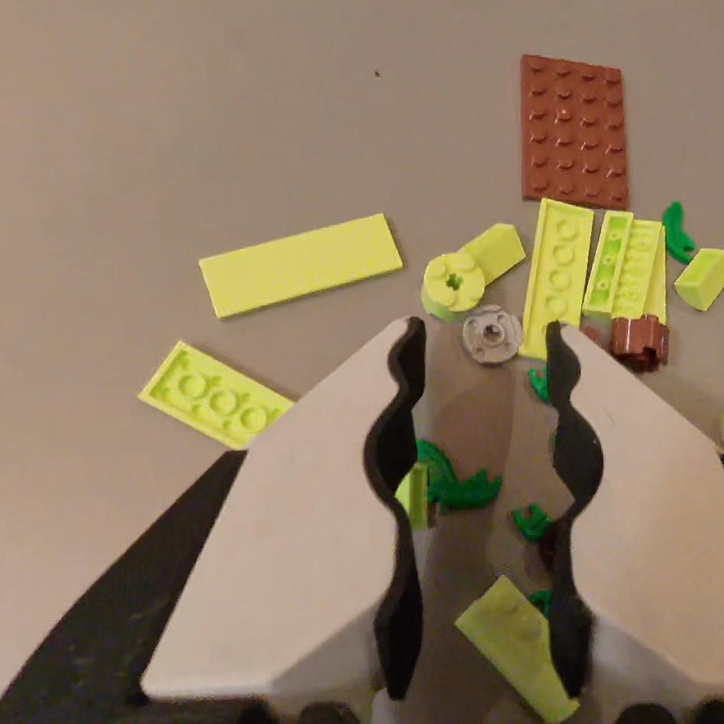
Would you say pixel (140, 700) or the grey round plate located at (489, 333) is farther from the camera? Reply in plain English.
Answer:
Of pixel (140, 700) and the grey round plate located at (489, 333), the one with the larger depth is the grey round plate located at (489, 333).
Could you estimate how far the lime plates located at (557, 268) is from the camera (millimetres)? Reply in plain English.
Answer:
The distance from the camera to the lime plates located at (557, 268) is 168 mm.
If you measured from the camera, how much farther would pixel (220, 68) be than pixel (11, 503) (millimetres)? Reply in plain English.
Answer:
Pixel (220, 68) sits deeper in the scene than pixel (11, 503), by 32 mm.
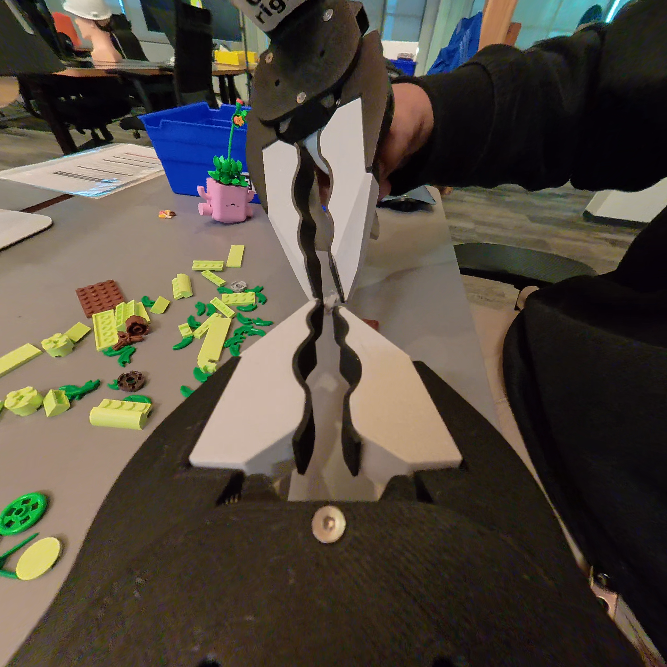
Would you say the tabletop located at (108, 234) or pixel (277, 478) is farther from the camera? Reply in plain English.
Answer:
Of the tabletop located at (108, 234) and pixel (277, 478), the one with the larger depth is the tabletop located at (108, 234).
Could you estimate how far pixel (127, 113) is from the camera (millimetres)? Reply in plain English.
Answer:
The distance from the camera to pixel (127, 113) is 2189 mm.
